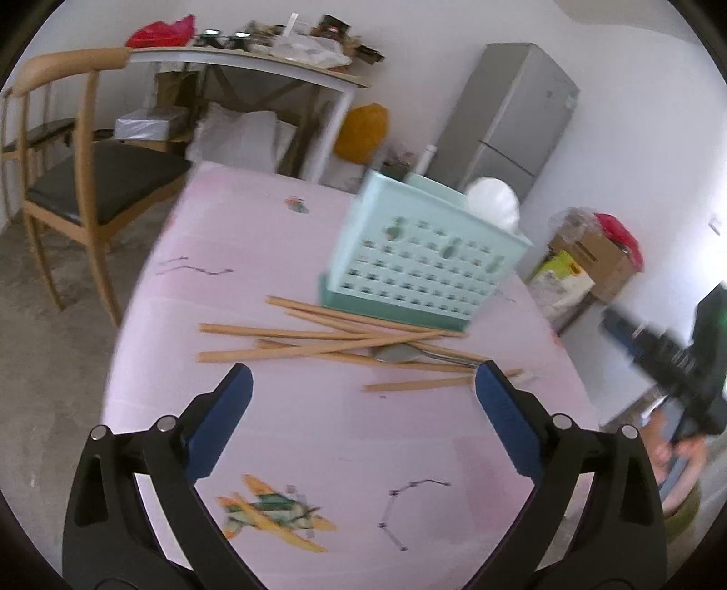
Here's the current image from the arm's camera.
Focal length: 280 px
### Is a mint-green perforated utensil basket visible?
yes

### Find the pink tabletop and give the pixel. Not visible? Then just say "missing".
x=282, y=236

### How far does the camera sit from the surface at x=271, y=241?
12.7 inches

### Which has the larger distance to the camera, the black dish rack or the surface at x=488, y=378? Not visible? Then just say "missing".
missing

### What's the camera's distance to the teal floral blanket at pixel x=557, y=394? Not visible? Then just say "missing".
missing

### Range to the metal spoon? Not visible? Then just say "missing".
10.2 inches

